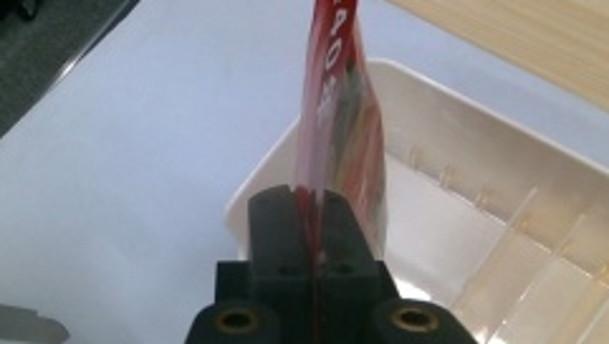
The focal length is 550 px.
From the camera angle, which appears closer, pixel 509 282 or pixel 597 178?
pixel 597 178

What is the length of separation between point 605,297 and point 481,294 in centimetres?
6.5

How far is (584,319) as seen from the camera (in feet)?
1.050

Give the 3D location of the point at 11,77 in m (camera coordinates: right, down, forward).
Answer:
(-0.767, -0.249, 1.374)

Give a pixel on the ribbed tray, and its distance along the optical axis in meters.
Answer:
[574,276], 0.330 meters

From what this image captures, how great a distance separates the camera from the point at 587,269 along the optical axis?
1.075ft

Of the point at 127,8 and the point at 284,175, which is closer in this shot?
the point at 284,175

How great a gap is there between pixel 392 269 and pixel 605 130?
0.165 metres

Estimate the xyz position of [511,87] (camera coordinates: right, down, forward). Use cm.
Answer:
(14.1, -5.8, 39.8)

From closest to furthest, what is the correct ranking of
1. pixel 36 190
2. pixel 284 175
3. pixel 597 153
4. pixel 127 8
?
1. pixel 284 175
2. pixel 597 153
3. pixel 36 190
4. pixel 127 8

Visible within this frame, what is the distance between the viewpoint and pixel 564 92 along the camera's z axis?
1.277 feet

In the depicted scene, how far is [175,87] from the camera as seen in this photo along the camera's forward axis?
439mm

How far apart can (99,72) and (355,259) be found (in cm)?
43.0

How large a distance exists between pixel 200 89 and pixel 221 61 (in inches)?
1.14

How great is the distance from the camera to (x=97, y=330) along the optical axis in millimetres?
365

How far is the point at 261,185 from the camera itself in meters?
0.298

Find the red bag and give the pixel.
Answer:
[342,74]

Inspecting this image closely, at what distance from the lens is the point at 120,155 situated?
0.421 m

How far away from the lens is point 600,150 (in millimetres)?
371
